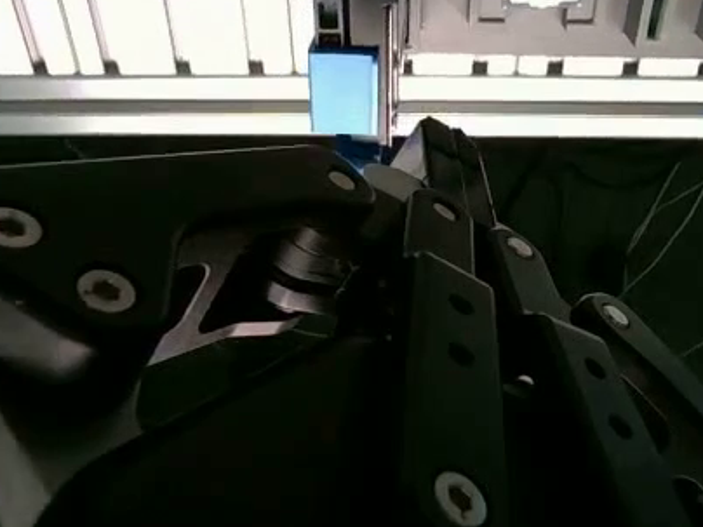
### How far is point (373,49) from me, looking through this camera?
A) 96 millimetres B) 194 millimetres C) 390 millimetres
B) 194 millimetres

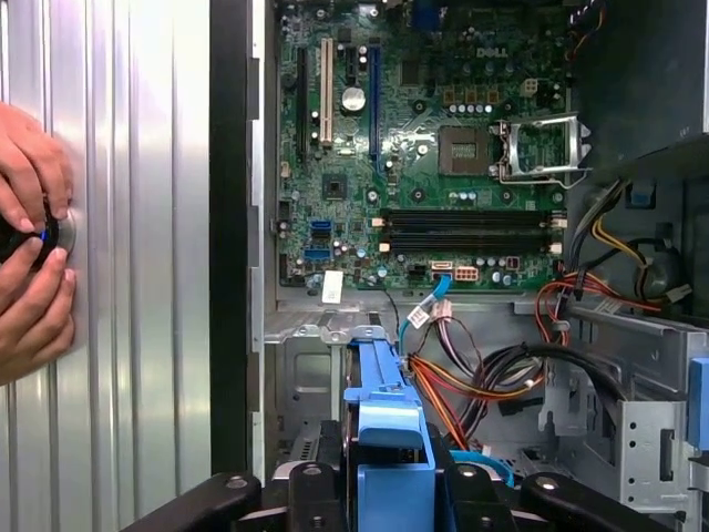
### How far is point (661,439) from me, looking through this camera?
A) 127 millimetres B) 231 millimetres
B) 231 millimetres

